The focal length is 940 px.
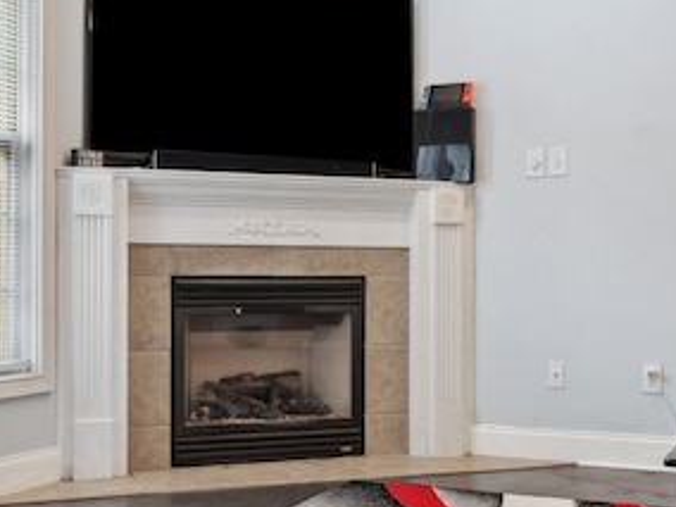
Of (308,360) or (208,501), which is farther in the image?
(308,360)

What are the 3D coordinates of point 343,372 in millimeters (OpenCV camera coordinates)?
(27, 540, 4215)

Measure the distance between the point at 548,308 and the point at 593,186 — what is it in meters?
0.55

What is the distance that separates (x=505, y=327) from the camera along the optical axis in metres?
4.13

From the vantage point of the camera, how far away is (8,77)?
351 cm

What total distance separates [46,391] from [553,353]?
210 centimetres

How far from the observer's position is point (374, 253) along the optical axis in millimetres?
4179

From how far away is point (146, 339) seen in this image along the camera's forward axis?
3.83 m

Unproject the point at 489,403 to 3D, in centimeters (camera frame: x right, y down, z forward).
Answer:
(67, 67, 414)

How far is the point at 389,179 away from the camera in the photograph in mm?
4148

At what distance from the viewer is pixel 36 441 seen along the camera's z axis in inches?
139

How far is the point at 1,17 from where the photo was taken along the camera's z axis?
3476 millimetres

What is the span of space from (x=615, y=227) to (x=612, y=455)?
0.95 m

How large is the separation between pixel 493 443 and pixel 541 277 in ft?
2.49

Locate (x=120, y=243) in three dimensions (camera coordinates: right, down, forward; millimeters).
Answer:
(-865, -36, 3717)

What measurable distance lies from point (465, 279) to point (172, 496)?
1608 millimetres

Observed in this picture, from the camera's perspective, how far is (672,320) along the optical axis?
12.6 feet

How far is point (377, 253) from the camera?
13.7ft

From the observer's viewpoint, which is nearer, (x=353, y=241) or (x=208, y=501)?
(x=208, y=501)

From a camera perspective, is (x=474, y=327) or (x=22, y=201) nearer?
(x=22, y=201)

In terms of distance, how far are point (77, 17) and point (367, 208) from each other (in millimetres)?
1437
